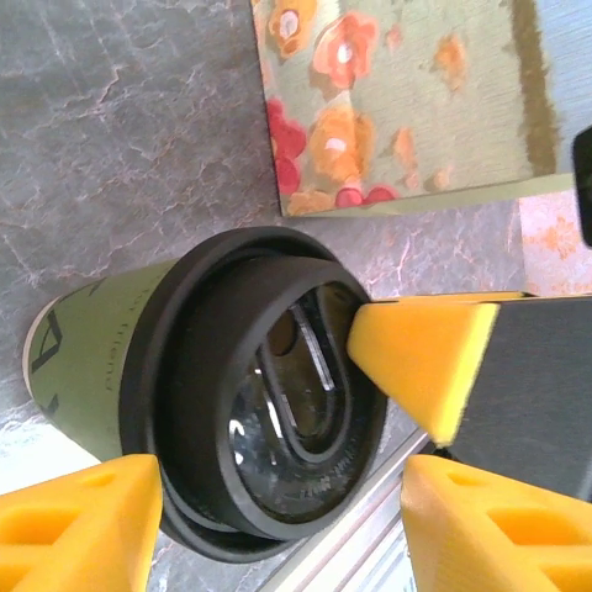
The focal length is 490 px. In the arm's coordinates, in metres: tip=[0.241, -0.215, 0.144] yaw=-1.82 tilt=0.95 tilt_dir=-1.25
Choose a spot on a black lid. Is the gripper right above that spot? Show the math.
Black lid: at (257, 395)
Going straight down, the gripper lands at: (228, 460)
Gap right in the image ≈ 0.010 m
Gap up in the image ≈ 0.013 m
Image right, in the arm's axes = (cos(yaw), sin(yaw)) = (cos(-1.82), sin(-1.82)) = (-0.247, -0.969)
Image up, in the arm's axes = (-sin(yaw), cos(yaw)) = (0.969, -0.247)
Move = gap right * image right + gap up * image up = 0.010 * (-0.247, -0.969) + 0.013 * (0.969, -0.247) = (0.010, -0.013) m
Target = tip + move = (0.241, -0.215) + (0.010, -0.013) = (0.251, -0.228) m
Length of the move = sqrt(0.010^2 + (-0.013)^2) = 0.016 m
Lined up (within 0.02 m)? 0.016 < 0.02, so yes
